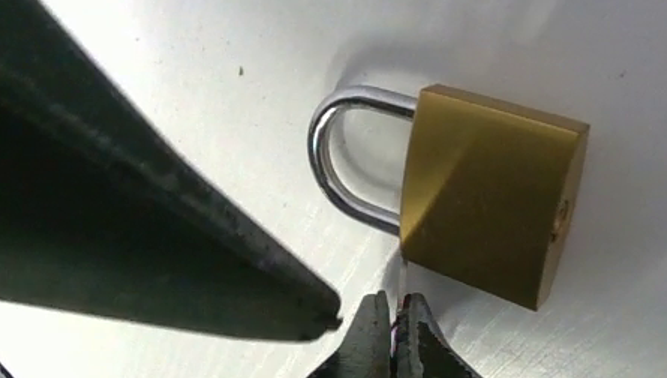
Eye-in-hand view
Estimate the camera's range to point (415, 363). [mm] 97 millimeters.
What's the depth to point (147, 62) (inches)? 7.0 inches.
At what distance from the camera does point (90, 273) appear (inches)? 3.8 inches.
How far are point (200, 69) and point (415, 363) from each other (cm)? 10.0 centimeters.
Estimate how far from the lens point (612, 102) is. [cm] 11.0 centimeters.
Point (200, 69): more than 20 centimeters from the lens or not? Nope.
